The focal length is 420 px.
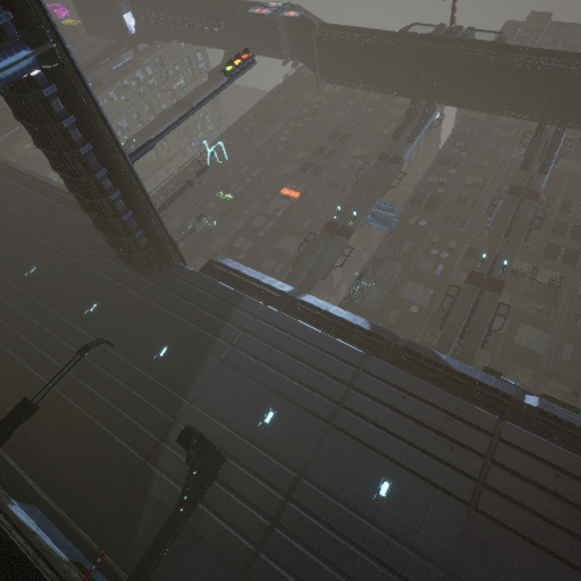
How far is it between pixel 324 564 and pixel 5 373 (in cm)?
1817

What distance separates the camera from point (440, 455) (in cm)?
1699

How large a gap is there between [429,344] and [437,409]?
46.8 ft

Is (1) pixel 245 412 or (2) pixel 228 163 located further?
(2) pixel 228 163

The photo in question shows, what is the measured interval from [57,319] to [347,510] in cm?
1808

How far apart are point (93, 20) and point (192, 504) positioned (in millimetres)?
67822

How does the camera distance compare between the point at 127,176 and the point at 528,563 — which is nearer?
the point at 528,563

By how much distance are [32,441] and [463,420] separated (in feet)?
62.7

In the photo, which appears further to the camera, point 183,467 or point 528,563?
point 183,467

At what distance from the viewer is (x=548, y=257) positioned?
113 feet

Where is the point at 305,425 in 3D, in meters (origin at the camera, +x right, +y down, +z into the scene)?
(0.66, 5.70, 18.79)

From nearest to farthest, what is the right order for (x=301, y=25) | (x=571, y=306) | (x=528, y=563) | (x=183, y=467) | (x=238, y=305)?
1. (x=528, y=563)
2. (x=183, y=467)
3. (x=238, y=305)
4. (x=571, y=306)
5. (x=301, y=25)

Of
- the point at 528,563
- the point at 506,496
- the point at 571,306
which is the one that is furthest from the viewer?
the point at 571,306

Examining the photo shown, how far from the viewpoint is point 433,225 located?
3819cm

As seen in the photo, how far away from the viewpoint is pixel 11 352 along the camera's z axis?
23475mm

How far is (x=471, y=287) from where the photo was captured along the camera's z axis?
85.4ft

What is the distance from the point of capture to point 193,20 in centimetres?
4773

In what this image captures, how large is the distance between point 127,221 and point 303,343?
10752 mm

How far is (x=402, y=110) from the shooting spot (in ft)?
164

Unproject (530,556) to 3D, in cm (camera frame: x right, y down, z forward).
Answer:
(817, 896, 1499)

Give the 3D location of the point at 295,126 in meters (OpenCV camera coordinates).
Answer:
(0.66, -19.72, 49.02)

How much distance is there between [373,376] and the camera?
19407mm

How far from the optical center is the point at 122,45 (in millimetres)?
54394
